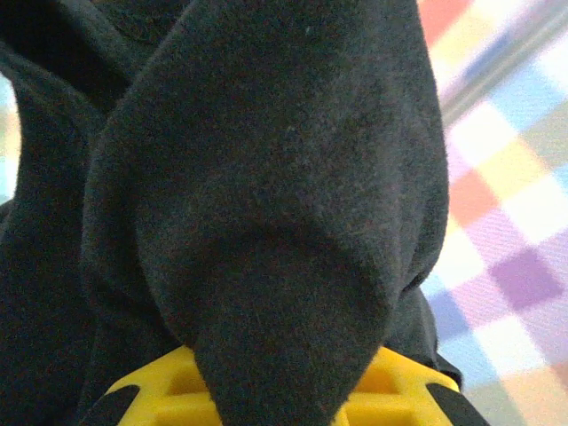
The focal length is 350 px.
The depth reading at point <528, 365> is 591 mm.
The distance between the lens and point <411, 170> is 62 mm.
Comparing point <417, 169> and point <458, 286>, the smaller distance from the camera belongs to point <417, 169>.
